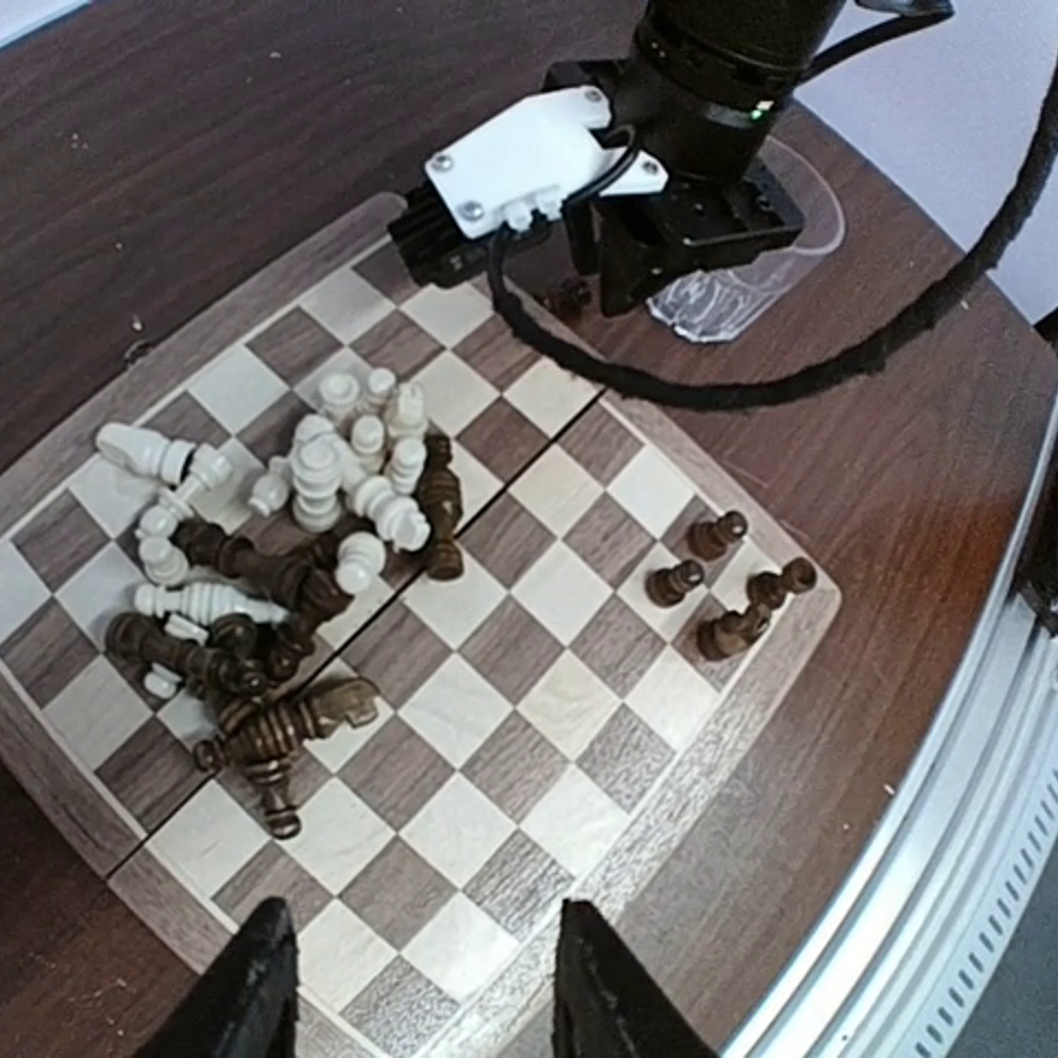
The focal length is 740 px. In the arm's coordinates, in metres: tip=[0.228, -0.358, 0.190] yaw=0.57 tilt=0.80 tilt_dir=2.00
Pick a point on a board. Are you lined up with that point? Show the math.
Board: at (556, 737)
Where the gripper would land, going straight down: (362, 868)
Gap right in the picture ≈ 0.069 m
Gap up in the picture ≈ 0.046 m
Picture right, in the arm's axes = (cos(yaw), sin(yaw)) = (cos(0.57), sin(0.57)) = (0.842, 0.540)
Picture up, in the arm's axes = (-sin(yaw), cos(yaw)) = (-0.540, 0.842)
Move = gap right × picture right + gap up × picture up = 0.069 × (0.842, 0.540) + 0.046 × (-0.540, 0.842) = (0.033, 0.076) m
Goal = tip + move = (0.228, -0.358) + (0.033, 0.076) = (0.261, -0.282) m
Length of the move = √(0.033² + 0.076²) = 0.083 m
Lined up (within 0.02 m)? 0.083 ≥ 0.02, so no
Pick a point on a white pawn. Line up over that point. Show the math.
White pawn: at (360, 552)
Where the gripper would land, going straight down: (362, 868)
Gap right in the picture ≈ -0.005 m
Gap up in the picture ≈ 0.104 m
Picture right, in the arm's axes = (cos(yaw), sin(yaw)) = (cos(0.57), sin(0.57)) = (0.842, 0.540)
Picture up, in the arm's axes = (-sin(yaw), cos(yaw)) = (-0.540, 0.842)
Move = gap right × picture right + gap up × picture up = -0.005 × (0.842, 0.540) + 0.104 × (-0.540, 0.842) = (-0.060, 0.085) m
Goal = tip + move = (0.228, -0.358) + (-0.060, 0.085) = (0.168, -0.273) m
Length of the move = √((-0.060)² + 0.085²) = 0.104 m
Lined up already (within 0.02 m)? 0.104 ≥ 0.02, so no
